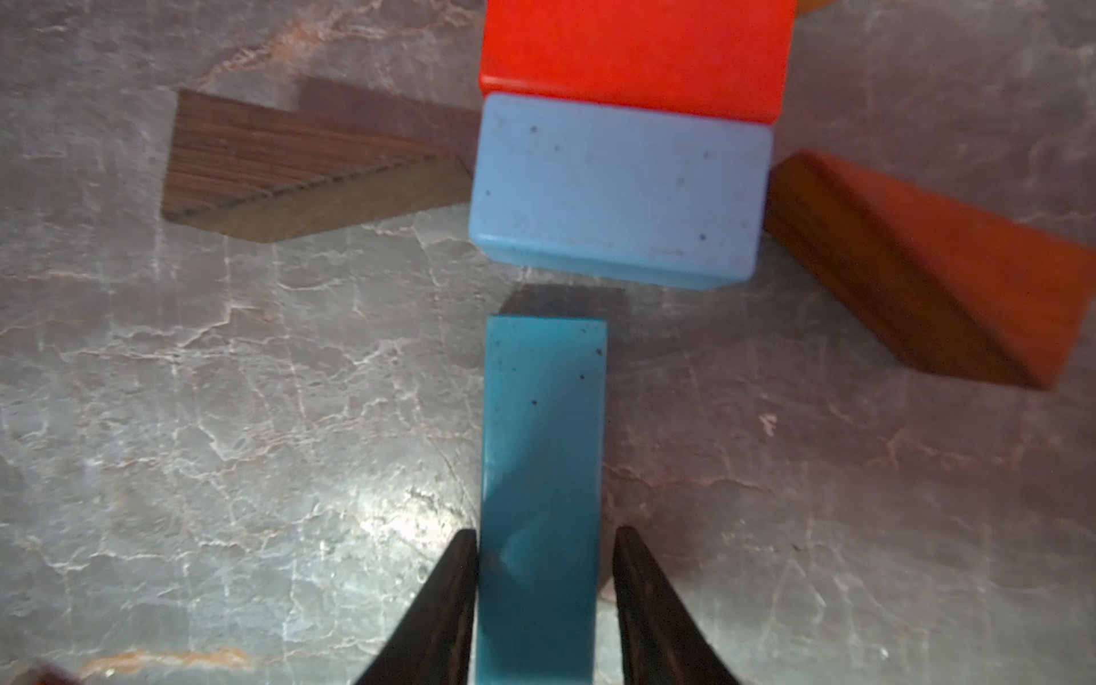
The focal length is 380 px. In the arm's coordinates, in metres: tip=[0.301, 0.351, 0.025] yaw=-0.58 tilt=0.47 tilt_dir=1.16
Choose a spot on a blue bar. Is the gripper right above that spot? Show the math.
Blue bar: at (546, 355)
Spot straight below the gripper: (543, 554)
Error right in the picture ~ 0.001 m
Error up in the picture ~ 0.046 m
Picture right, in the arm's axes = (cos(yaw), sin(yaw)) = (cos(-0.58), sin(-0.58)) = (0.836, -0.548)
Picture up, in the arm's axes = (-sin(yaw), cos(yaw)) = (0.548, 0.836)
Move = error right * picture right + error up * picture up = 0.001 * (0.836, -0.548) + 0.046 * (0.548, 0.836) = (0.026, 0.038) m
Goal = tip + move = (0.301, 0.351) + (0.026, 0.038) = (0.327, 0.389) m
Length of the move = sqrt(0.026**2 + 0.038**2) = 0.046 m
Lined up (within 0.02 m)? 0.046 >= 0.02, so no
